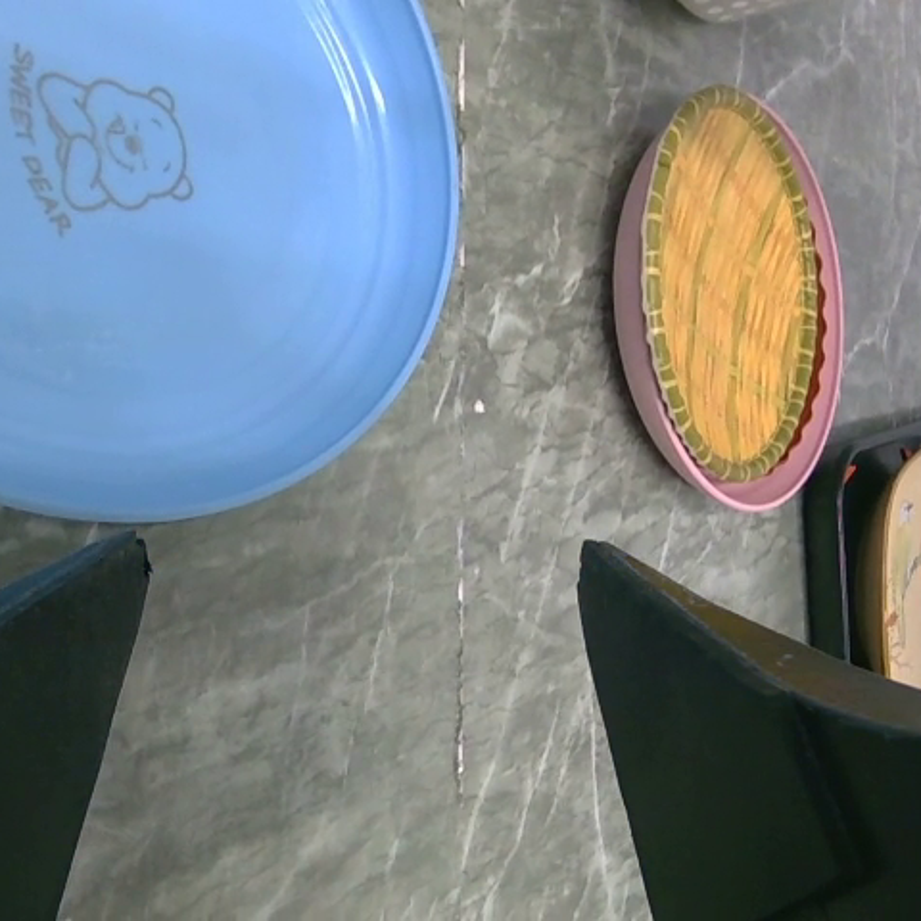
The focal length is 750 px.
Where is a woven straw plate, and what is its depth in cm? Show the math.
Position in the image: (728, 269)
Endpoints: (731, 89), (731, 480)
Size in the image = 480 - 89 = 391 px
True size ~ 17.5 cm
Depth = focal length * true size / size in the image = 750 * 17.5 / 391 = 33.6 cm
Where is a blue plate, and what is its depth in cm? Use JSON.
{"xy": [118, 254], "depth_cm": 19.5}
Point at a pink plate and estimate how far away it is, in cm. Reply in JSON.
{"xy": [783, 480], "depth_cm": 37.9}
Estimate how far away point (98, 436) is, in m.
0.189
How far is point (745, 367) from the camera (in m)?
0.375
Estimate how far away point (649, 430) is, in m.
0.330
